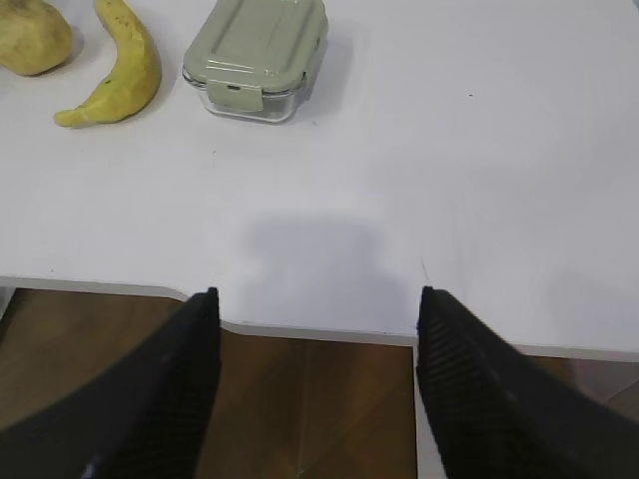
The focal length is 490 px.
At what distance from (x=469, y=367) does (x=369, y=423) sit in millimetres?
1080

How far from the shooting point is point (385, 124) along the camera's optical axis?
0.454 meters

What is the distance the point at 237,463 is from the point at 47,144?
832 millimetres

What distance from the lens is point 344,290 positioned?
1.161ft

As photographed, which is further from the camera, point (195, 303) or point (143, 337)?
point (143, 337)

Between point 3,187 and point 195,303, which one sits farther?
point 3,187

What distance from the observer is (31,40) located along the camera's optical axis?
0.449m

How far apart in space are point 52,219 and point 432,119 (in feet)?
1.100

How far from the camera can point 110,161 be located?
0.422 meters

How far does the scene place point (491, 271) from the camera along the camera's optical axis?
14.38 inches

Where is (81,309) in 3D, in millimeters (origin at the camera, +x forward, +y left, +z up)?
(1237, 602, -222)

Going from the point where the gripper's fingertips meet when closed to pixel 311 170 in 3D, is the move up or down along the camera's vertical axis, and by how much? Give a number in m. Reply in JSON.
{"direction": "up", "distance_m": 0.069}

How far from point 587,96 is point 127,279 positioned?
447 millimetres

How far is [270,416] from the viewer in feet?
3.559

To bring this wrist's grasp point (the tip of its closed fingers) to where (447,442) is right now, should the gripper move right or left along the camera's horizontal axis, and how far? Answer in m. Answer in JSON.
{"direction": "right", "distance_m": 0.027}

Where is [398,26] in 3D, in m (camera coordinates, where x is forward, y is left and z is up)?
(0.541, -0.085, 0.214)

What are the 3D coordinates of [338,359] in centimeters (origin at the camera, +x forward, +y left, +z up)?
(116.3, -4.1, -32.8)

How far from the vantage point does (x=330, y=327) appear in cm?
33.8

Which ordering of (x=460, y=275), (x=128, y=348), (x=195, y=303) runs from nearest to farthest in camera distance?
(x=195, y=303) → (x=460, y=275) → (x=128, y=348)

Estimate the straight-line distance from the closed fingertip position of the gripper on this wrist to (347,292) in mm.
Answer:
234

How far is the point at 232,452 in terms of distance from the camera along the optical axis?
3.421ft

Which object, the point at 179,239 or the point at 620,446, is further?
the point at 179,239

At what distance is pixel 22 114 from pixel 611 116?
21.50 inches

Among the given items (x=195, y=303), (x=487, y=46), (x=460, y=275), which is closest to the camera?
(x=195, y=303)

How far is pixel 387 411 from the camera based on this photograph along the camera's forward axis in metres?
1.097

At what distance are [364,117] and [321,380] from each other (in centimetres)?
82.1

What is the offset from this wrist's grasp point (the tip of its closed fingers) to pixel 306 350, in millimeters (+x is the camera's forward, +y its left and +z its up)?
(1053, 37, -285)
